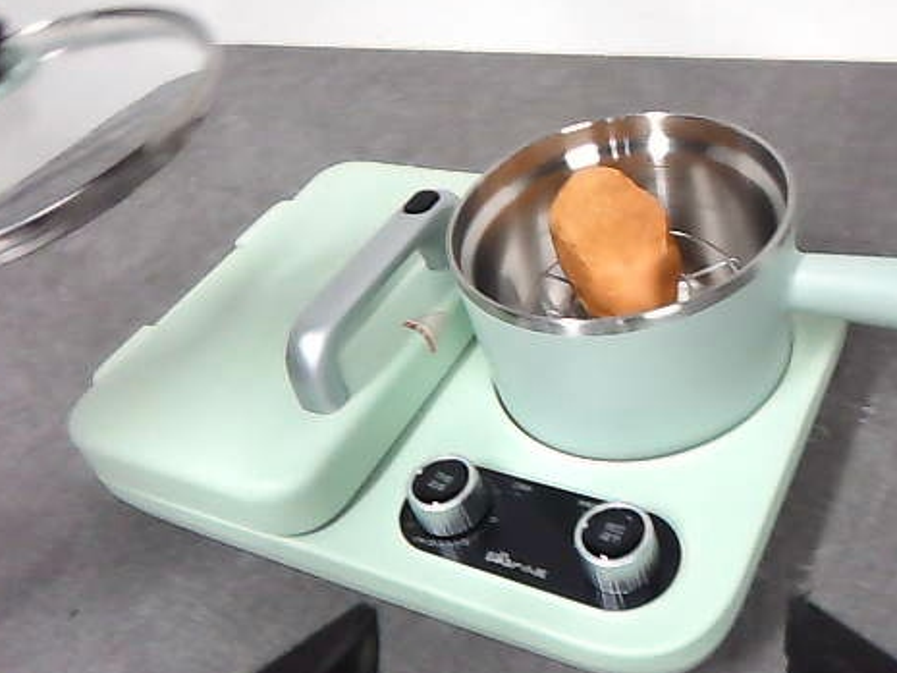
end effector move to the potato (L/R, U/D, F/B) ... 0.015 meters to the right, 0.008 meters up, 0.285 meters forward
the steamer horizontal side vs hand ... right
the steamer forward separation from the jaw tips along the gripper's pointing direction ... 0.227 meters
